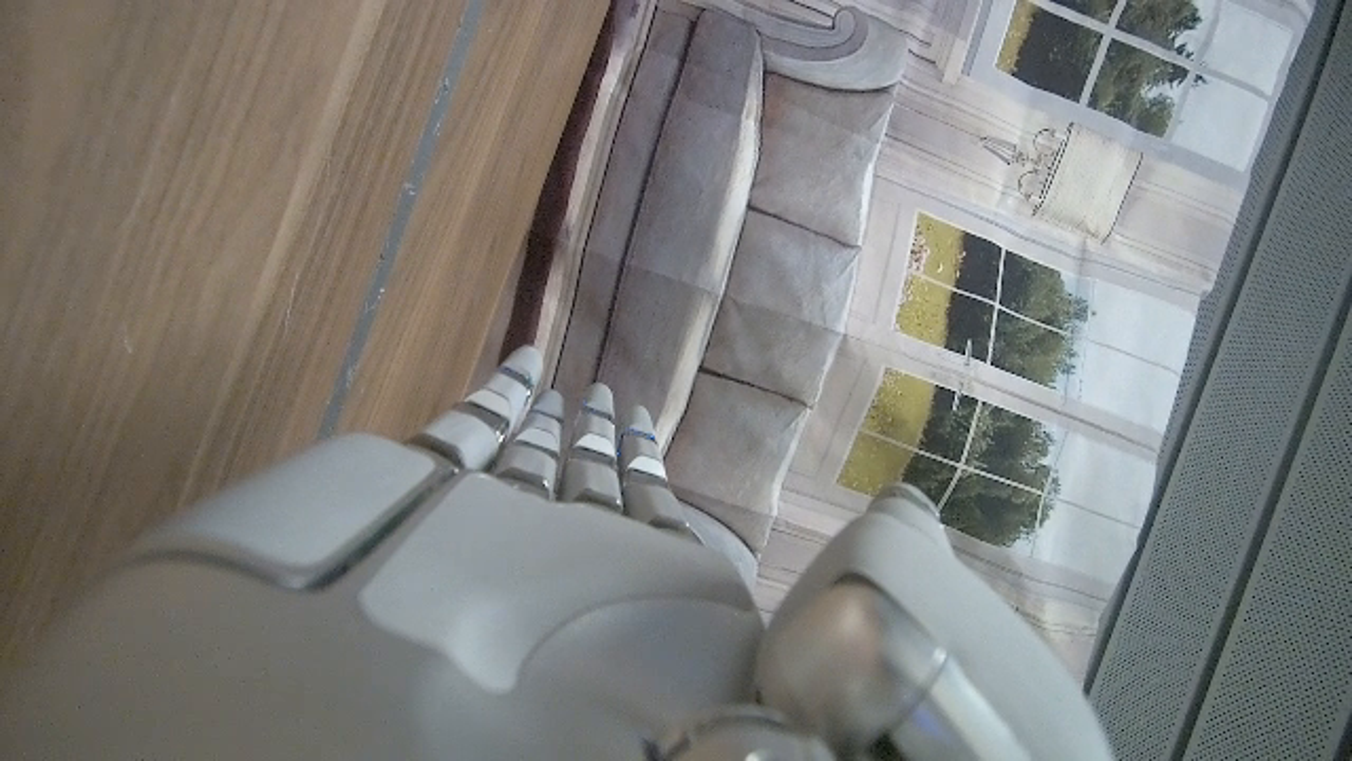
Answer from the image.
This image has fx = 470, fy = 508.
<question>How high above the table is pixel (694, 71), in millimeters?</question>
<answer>118 mm</answer>
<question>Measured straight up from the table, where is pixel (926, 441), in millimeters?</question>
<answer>538 mm</answer>
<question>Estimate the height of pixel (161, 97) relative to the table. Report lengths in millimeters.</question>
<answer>0 mm</answer>
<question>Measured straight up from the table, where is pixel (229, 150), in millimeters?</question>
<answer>0 mm</answer>
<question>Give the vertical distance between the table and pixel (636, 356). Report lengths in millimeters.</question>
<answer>171 mm</answer>
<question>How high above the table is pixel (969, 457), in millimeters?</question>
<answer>595 mm</answer>
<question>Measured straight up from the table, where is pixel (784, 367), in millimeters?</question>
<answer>344 mm</answer>
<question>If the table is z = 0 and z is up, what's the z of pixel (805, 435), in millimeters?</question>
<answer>406 mm</answer>
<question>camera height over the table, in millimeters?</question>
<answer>163 mm</answer>
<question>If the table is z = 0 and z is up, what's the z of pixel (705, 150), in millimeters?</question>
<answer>162 mm</answer>
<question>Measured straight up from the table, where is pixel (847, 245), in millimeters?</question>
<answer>363 mm</answer>
